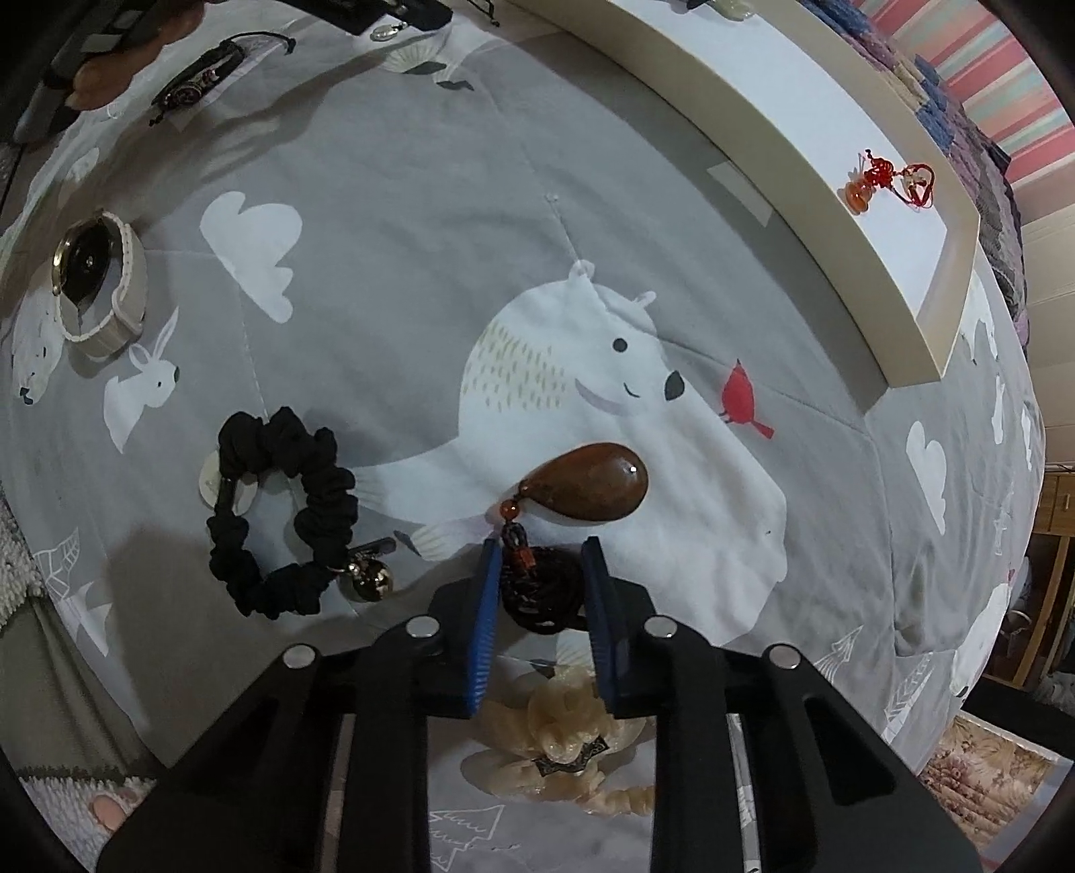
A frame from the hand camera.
Judging from the image, the brown polished teardrop stone pendant is about 3.6 cm long.
To fit around the brown polished teardrop stone pendant, the fingers should spread 2.4 cm.
The camera sees the gold bell at a depth of 11.3 cm.
In the real scene, the gold bell at (369, 579) and the brown polished teardrop stone pendant at (585, 481) are separated by 7.3 cm, point to point.
